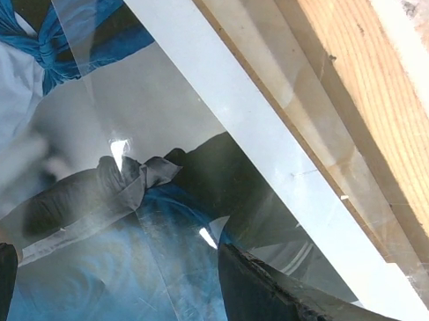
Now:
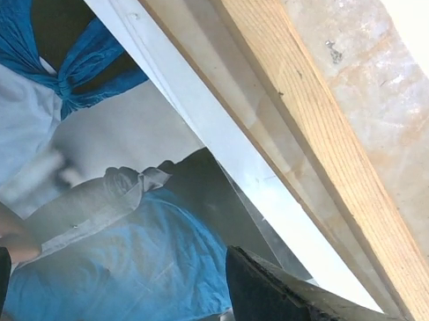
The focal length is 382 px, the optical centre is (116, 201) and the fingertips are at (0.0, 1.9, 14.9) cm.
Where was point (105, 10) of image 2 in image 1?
out of view
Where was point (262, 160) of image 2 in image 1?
[299, 150]
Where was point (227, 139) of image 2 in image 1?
[255, 122]
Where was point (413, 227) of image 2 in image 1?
out of view
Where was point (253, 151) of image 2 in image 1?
[288, 138]
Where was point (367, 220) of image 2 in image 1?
out of view
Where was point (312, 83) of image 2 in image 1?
[377, 42]
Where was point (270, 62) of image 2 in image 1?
[321, 13]
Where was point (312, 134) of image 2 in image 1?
[372, 114]
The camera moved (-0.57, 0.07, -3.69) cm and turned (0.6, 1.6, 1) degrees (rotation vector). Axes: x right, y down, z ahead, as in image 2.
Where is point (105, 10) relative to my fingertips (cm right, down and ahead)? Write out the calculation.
In image 1: out of view, so can't triangulate
Depth ≈ 15.4 cm
Right of the camera = (x − centre x) × depth ÷ focal length = (105 − 116) × 15.4 ÷ 382 = -0.4 cm
Down from the camera = (y − centre y) × depth ÷ focal length = (10 − 201) × 15.4 ÷ 382 = -7.7 cm
Offset = (right, down, depth) − fingertips = (-0.4, -7.7, 15.4) − (0.0, 1.9, 14.9) = (-0.4, -9.6, 0.5) cm
Between the fingers? no
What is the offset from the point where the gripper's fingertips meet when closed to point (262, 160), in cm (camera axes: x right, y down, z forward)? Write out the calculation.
In image 1: (299, 150)
Lens distortion: small
Corrected for the turn = (299, 150) rotated by (-0.6, -1.6, -1) degrees = (285, 152)
Shift in x = 285 − 262 = 23 px
Pixels from centre = 285 − 116 = 169 px
Depth = (focal length × move right − pixels from centre × move ahead) ÷ shift = (382 × (-0.57) − 169 × (-3.69)) ÷ 23 = (-217.74 − (-623.61)) ÷ 23 = 405.87 ÷ 23 = 17.6 cm
Right of the camera = (x − centre x) × depth ÷ focal length = (262 − 116) × 17.6 ÷ 382 = 6.7 cm
Down from the camera = (y − centre y) × depth ÷ focal length = (160 − 201) × 17.6 ÷ 382 = -1.9 cm
Offset = (right, down, depth) − fingertips = (6.7, -1.9, 17.6) − (0.0, 1.9, 14.9) = (6.7, -3.8, 2.7) cm
Between the fingers? no
